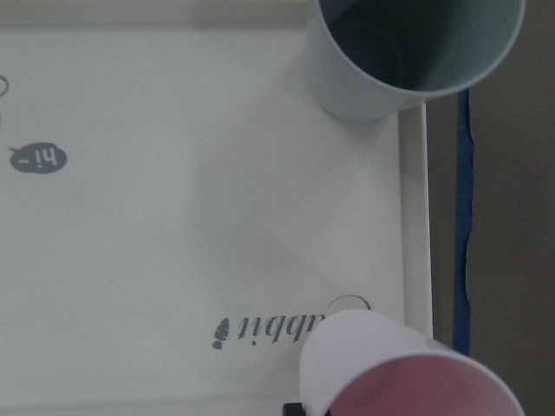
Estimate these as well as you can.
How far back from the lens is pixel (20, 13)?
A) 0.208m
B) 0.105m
A) 0.208m
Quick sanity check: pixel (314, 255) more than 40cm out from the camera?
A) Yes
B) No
B) No
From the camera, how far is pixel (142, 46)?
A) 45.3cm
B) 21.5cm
B) 21.5cm
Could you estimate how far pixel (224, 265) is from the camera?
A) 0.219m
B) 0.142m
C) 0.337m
A) 0.219m
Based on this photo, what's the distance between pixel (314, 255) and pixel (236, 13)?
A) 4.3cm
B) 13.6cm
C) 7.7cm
B) 13.6cm
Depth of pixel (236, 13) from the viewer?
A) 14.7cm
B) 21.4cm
B) 21.4cm
